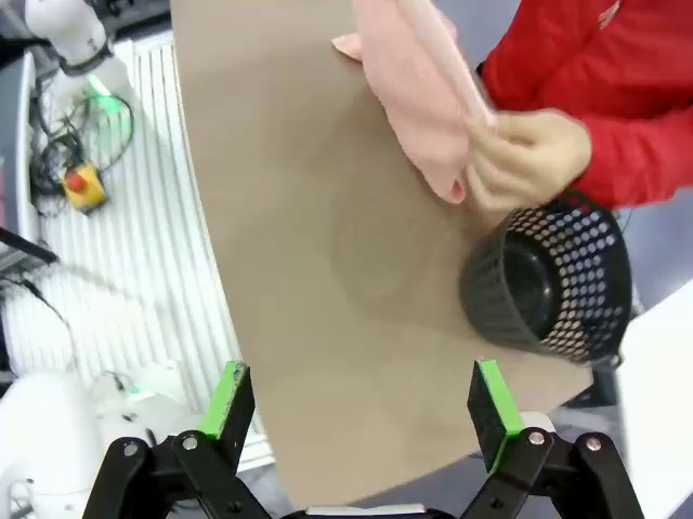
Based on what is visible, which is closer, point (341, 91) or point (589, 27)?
point (589, 27)

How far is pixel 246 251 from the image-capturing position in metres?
0.604

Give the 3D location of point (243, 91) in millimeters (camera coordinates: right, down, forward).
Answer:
(-196, -327, 663)

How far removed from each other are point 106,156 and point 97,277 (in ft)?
0.914

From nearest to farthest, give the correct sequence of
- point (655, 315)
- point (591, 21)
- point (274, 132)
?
1. point (591, 21)
2. point (274, 132)
3. point (655, 315)

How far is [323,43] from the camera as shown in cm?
71.0

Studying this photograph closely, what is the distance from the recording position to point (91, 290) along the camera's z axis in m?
0.689

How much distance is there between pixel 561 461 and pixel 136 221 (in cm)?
82.5

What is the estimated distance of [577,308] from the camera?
581mm

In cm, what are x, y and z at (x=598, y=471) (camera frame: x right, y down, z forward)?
(7.0, 5.7, 8.3)

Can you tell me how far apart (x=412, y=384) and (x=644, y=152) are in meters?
0.473

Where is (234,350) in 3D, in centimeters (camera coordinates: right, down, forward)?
(-21.4, 15.9, 70.6)

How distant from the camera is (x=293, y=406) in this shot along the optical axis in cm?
56.8

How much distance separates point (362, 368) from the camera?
1.951ft

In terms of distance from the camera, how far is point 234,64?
67.5cm

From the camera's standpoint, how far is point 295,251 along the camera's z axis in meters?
0.615

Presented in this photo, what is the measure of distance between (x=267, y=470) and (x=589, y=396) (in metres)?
0.737

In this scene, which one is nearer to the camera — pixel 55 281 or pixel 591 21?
pixel 591 21

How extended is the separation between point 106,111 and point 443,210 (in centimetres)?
79.9

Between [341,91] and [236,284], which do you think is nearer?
[236,284]

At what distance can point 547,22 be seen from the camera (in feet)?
1.709

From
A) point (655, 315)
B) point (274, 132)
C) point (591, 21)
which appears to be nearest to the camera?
point (591, 21)

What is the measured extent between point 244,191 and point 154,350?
14.02 inches
